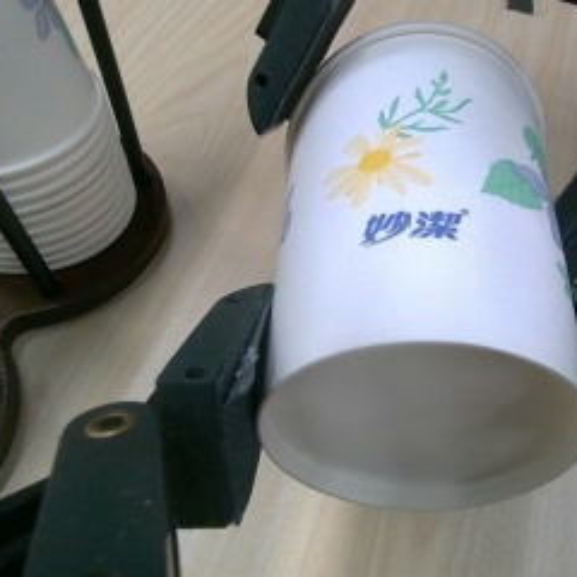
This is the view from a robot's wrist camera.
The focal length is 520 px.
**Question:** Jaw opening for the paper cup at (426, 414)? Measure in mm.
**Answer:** 44 millimeters

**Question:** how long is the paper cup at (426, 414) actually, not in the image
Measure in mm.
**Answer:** 89 millimeters

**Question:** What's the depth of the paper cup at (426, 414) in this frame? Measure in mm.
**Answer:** 75 millimeters

